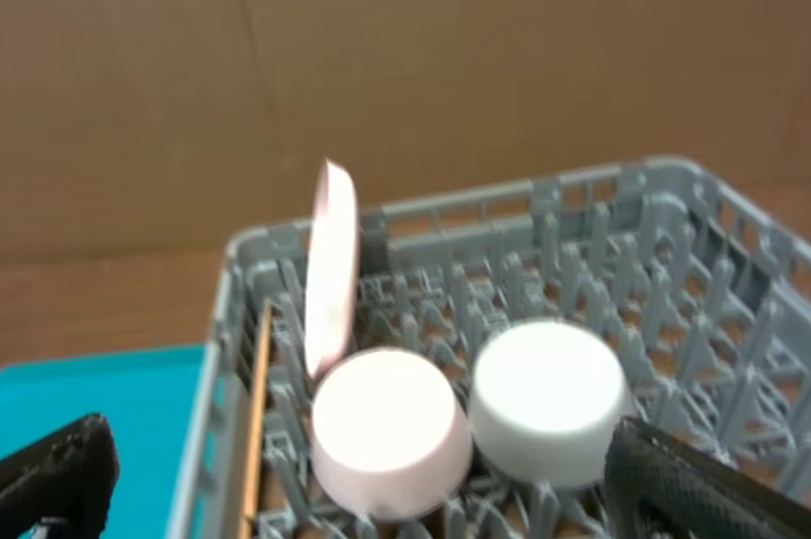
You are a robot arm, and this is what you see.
How much reach is still needed along the approach axis to get level with the small white bowl at <551, 400>? No need to be exact. Answer: 19 cm
How much reach is still needed along the approach axis to get level with the chopstick? No need to be exact. Answer: 30 cm
Would lining up on the chopstick mean heading right? Return a boolean. Answer: false
